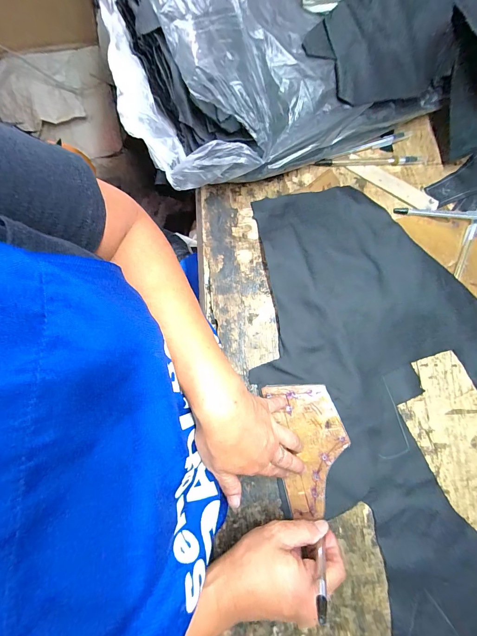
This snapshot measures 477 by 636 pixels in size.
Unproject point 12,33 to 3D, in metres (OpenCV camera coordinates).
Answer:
(-0.629, -0.792, 0.827)

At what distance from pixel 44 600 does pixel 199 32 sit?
1.492 feet

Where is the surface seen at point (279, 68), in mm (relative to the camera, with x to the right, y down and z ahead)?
(44, -270, 322)

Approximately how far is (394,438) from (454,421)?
76mm

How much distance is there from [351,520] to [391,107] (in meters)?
0.482

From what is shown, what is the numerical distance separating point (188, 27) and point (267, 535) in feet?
1.656

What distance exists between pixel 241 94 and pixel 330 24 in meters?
0.119

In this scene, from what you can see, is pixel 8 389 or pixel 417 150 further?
pixel 417 150

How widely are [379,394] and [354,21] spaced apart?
1.321 ft

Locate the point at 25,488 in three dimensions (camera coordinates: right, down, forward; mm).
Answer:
(-93, 75, 130)

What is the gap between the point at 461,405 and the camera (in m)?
0.349

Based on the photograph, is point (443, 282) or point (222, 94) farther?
point (443, 282)

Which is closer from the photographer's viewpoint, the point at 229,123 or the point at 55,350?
the point at 55,350

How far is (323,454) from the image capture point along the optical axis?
1.096 feet

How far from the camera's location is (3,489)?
123 millimetres

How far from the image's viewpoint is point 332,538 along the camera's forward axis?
0.281m

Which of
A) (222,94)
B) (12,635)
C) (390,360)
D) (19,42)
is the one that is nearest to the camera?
(12,635)

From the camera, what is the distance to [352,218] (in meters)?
0.377

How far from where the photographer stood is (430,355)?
14.10 inches

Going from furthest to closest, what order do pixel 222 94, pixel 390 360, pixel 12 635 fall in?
pixel 390 360
pixel 222 94
pixel 12 635

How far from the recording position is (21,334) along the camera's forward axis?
4.94 inches

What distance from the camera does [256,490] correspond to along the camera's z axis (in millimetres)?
334

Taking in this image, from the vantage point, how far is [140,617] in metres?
0.165
